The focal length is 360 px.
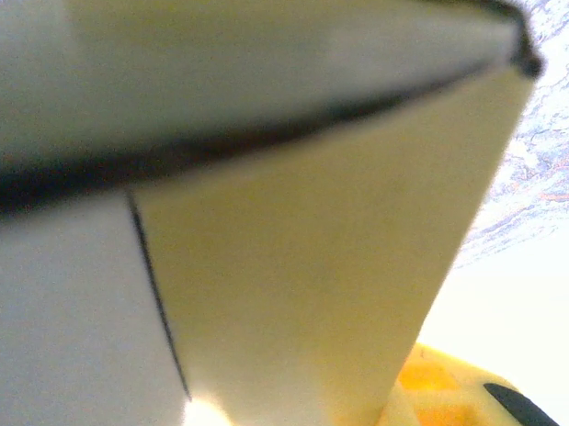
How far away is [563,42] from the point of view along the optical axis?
12.4 cm

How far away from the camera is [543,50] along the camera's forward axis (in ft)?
0.416

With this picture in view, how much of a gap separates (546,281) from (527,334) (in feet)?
0.156

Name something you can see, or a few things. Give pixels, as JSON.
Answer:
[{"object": "paper box", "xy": [312, 265]}]

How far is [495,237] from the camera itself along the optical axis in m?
0.180

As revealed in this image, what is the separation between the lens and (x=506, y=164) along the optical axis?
0.512ft

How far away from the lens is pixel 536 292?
194 mm

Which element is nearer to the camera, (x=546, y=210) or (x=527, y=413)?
(x=527, y=413)

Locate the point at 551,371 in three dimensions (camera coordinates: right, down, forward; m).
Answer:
(0.173, 0.103, 0.230)

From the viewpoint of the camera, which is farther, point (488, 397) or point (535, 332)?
point (535, 332)

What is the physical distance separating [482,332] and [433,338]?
30 mm

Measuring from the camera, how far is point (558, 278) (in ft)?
0.607

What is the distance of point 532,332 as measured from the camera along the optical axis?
0.214 metres

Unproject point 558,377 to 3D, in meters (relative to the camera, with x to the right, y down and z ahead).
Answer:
(0.179, 0.108, 0.232)

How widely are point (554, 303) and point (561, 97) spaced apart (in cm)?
12.1

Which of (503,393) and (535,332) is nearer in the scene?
(503,393)

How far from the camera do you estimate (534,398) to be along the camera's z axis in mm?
253
